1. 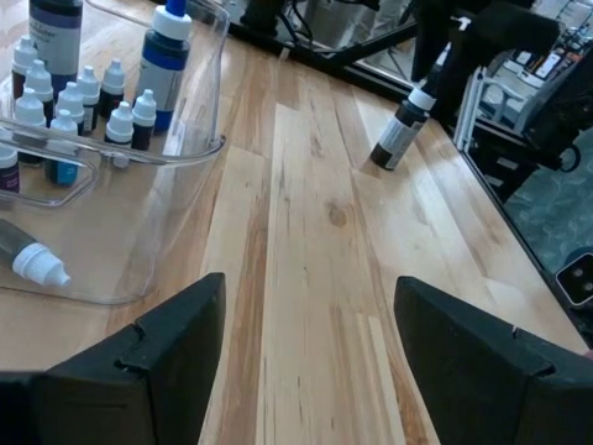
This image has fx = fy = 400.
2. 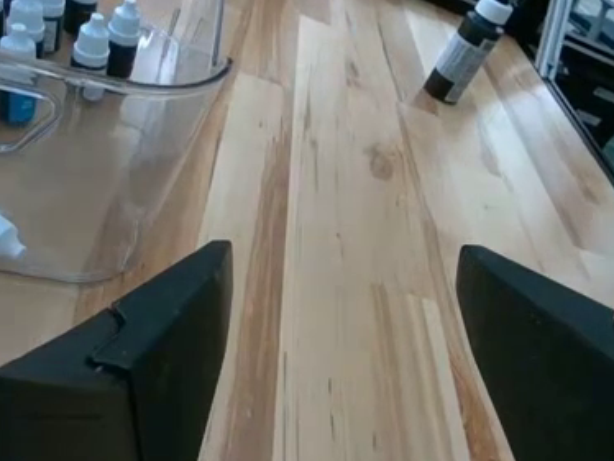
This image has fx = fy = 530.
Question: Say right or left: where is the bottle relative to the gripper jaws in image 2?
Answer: right

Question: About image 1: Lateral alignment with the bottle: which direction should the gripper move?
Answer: left

